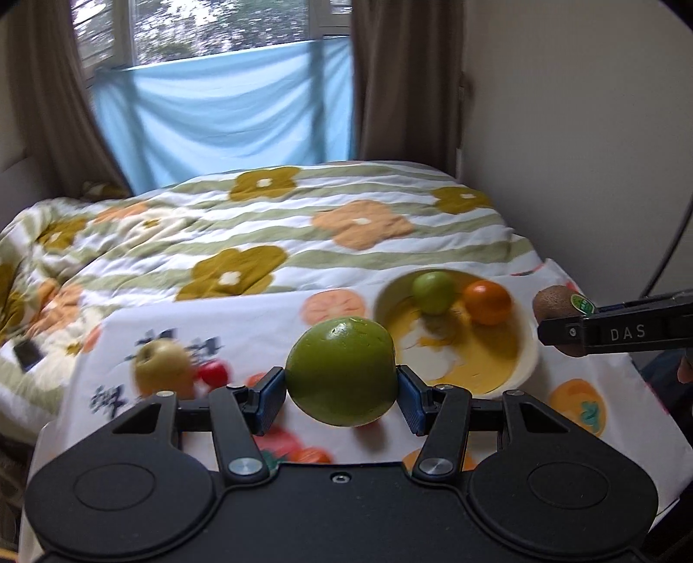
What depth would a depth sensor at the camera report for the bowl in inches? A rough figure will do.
Maybe 13 inches.
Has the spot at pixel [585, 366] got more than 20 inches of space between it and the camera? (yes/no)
No
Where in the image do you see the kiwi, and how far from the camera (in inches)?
[558, 305], 7 inches
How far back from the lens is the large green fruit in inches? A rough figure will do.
It's about 5 inches away.
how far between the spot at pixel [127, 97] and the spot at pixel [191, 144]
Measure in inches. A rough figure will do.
Estimated: 18 inches.
